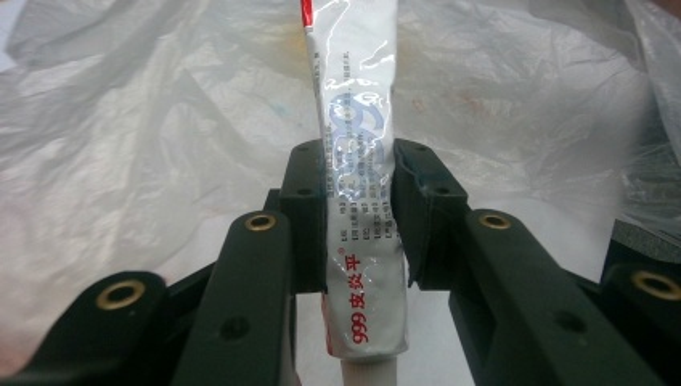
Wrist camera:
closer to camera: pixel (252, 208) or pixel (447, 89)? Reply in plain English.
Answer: The nearer one is pixel (252, 208).
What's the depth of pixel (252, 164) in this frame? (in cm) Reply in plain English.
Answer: The camera is 21.5cm from pixel (252, 164).
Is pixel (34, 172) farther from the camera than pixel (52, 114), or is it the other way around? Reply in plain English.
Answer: Pixel (52, 114) is further.
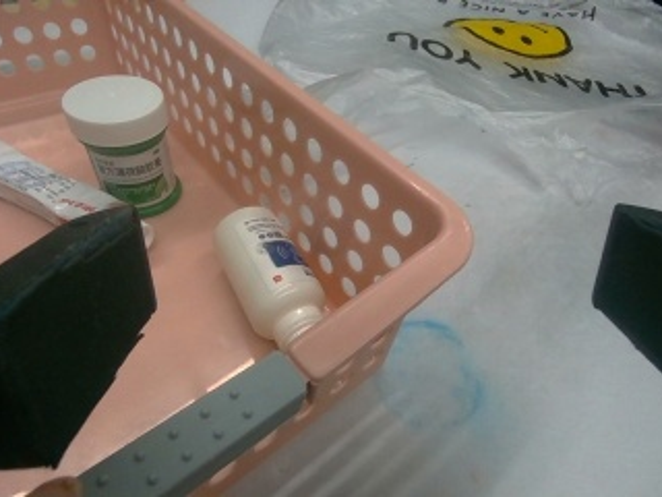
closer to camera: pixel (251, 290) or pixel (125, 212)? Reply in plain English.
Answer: The nearer one is pixel (125, 212).
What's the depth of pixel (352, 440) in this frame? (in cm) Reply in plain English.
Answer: The camera is 16.3cm from pixel (352, 440).
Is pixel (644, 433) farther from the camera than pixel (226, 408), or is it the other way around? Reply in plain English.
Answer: Pixel (644, 433) is further.
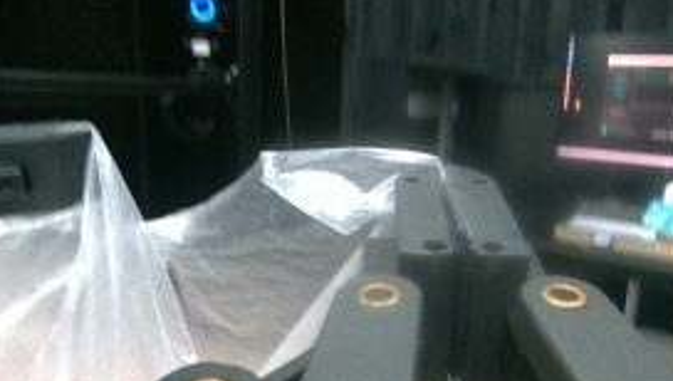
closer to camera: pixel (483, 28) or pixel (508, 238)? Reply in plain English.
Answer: The nearer one is pixel (508, 238).
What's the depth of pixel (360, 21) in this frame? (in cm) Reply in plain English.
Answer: The camera is 229.5cm from pixel (360, 21).
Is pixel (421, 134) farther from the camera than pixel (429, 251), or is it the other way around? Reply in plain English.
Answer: Pixel (421, 134) is further.
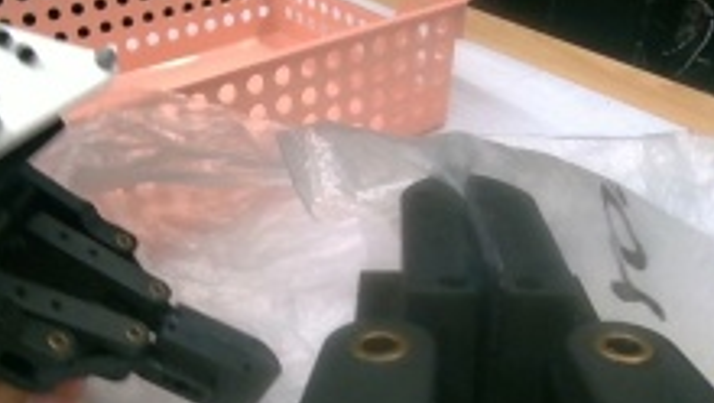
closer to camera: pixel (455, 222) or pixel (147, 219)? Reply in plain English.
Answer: The nearer one is pixel (455, 222).
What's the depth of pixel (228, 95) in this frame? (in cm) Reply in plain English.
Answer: The camera is 33.0cm from pixel (228, 95).
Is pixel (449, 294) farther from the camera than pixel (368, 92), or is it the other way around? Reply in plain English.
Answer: Pixel (368, 92) is further.
